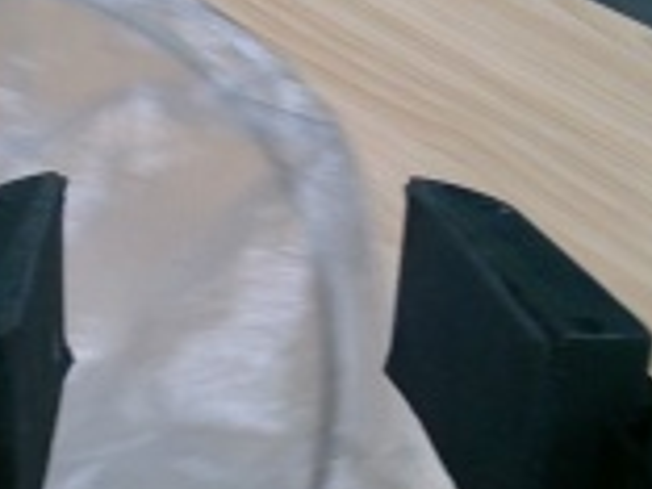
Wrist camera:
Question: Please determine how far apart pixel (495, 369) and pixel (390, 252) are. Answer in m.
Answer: 0.251

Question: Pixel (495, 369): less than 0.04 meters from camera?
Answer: no

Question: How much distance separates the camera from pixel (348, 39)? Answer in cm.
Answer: 40.6

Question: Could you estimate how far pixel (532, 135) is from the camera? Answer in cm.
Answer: 38.1

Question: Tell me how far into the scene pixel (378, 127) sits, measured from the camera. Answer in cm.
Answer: 37.3

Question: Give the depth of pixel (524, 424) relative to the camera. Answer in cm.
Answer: 8.0

